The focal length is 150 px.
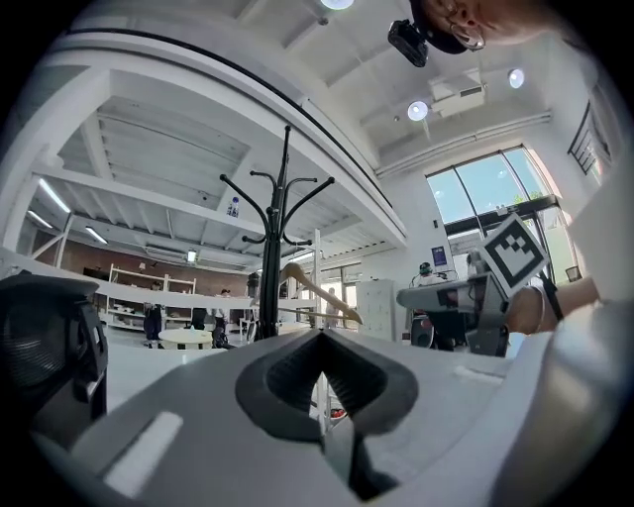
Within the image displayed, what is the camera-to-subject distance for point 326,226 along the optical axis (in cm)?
300.1

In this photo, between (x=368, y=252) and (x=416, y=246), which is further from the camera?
(x=368, y=252)

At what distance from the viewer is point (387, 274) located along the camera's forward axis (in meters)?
3.719

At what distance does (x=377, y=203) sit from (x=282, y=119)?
6.107ft

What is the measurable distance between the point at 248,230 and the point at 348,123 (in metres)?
3.936

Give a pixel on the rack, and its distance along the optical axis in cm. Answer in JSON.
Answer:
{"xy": [269, 268], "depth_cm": 40.5}

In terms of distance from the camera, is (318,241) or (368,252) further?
(368,252)

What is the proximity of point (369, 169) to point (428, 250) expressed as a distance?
2.663m

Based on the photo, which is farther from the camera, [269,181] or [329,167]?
[269,181]

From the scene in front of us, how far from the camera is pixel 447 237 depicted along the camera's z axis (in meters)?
2.950

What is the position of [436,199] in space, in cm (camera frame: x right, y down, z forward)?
(324.3, -146.1, 336.9)

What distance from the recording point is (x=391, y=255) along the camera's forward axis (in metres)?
3.736

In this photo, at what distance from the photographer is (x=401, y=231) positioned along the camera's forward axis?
3271 mm

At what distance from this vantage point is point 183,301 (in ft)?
1.526

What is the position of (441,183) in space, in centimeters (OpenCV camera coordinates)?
(348.2, -195.6, 331.8)

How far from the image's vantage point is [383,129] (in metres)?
3.295

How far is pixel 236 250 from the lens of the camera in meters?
1.206

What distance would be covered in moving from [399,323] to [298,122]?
4.263 meters
